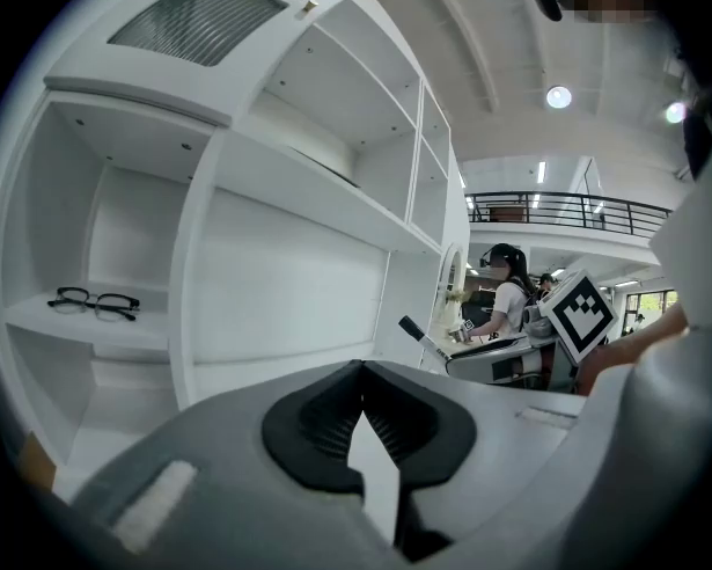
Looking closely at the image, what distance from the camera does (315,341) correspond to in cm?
58.5

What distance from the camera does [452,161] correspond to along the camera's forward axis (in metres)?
1.345

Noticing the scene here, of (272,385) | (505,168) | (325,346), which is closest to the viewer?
(272,385)

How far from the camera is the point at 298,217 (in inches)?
18.47

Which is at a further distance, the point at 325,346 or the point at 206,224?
the point at 325,346

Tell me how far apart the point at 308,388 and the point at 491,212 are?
507.7 cm

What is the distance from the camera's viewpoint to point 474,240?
3516 millimetres

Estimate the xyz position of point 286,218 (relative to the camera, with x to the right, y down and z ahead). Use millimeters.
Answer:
(-192, -183, 446)

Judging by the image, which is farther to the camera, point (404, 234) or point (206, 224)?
point (404, 234)

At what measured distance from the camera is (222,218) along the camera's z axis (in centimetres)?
33.5

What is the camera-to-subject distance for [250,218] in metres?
0.381

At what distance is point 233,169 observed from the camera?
23.0 cm

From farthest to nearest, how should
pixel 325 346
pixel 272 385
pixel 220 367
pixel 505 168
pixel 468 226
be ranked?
pixel 505 168, pixel 468 226, pixel 325 346, pixel 220 367, pixel 272 385

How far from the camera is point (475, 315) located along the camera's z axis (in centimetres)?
216.5

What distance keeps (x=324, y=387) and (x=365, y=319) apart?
2.283 ft

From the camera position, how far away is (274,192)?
0.321 meters

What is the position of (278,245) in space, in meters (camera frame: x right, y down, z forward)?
(-0.211, -0.108, 0.446)

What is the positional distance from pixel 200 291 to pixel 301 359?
35.5 cm

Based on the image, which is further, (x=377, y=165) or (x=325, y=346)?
(x=325, y=346)

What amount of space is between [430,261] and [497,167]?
5176 millimetres

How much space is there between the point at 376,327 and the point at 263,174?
73.6 cm

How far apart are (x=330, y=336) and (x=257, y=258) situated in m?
0.372

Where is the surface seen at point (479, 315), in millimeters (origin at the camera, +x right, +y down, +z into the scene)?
(1721, 442, 2128)
